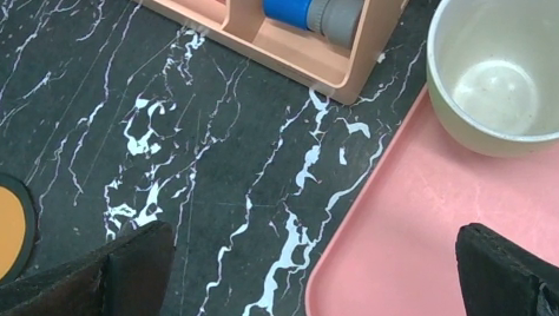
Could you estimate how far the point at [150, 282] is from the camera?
0.135 metres

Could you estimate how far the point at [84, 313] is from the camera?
0.101 metres

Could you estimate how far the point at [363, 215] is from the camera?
0.312 metres

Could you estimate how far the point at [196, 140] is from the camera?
0.353 metres

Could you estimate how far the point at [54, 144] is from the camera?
0.383 metres

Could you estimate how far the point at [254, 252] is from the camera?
0.331 metres

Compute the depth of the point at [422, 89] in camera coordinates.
0.315 metres

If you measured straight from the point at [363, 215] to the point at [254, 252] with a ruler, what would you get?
0.075 metres

